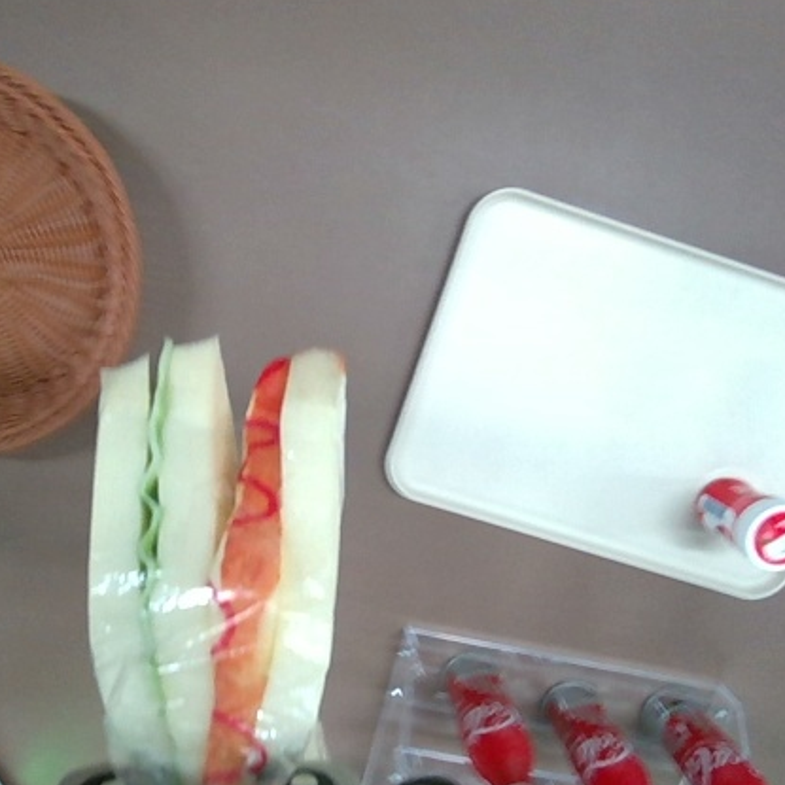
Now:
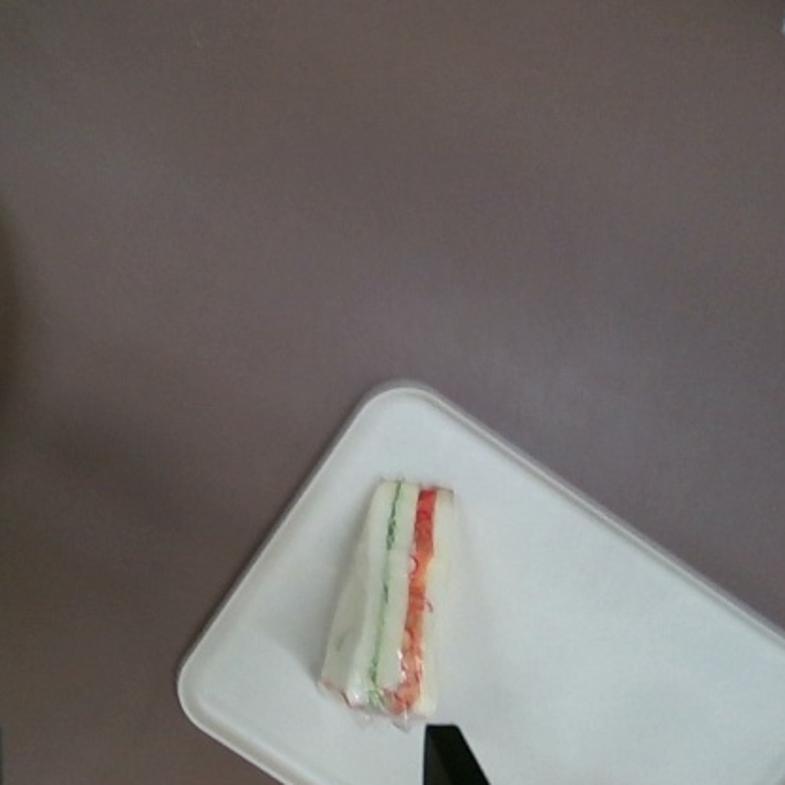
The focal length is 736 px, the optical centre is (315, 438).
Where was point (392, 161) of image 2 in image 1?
[441, 11]
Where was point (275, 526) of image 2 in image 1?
[425, 333]
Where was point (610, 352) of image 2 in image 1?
[651, 115]
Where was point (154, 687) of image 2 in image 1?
[366, 483]
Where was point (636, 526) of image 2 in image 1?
[702, 247]
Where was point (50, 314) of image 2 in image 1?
[207, 222]
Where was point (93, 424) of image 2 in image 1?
[265, 297]
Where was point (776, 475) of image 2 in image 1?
out of view
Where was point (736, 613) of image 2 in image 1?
out of view
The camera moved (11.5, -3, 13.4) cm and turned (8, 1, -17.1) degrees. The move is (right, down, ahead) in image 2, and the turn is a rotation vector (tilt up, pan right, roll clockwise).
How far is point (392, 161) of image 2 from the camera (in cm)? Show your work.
Same point in image 1: (441, 11)
Lens distortion: small
Without the rotation = (441, 11) rotated by (-8, -1, 17.1) degrees = (518, 188)
Parallax in x = 518 − 392 = 126 px
Pixels from centre = 518 − 315 = 203 px
Depth = (focal length × move right − pixels from centre × move ahead) / parallax = (736 × 11.5 − 203 × 13.4) / 126 = (8464 − 2720.2) / 126 = 5743.8 / 126 = 45.6 cm
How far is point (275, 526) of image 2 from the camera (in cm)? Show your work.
Same point in image 1: (425, 333)
Lens distortion: small
Without the rotation = (425, 333) rotated by (-8, -1, 17.1) degrees = (422, 470)
Parallax in x = 422 − 275 = 147 px
Pixels from centre = 422 − 315 = 107 px
Depth = (focal length × move right − pixels from centre × move ahead) / parallax = (736 × 11.5 − 107 × 13.4) / 147 = (8464 − 1433.8) / 147 = 7030.2 / 147 = 47.8 cm
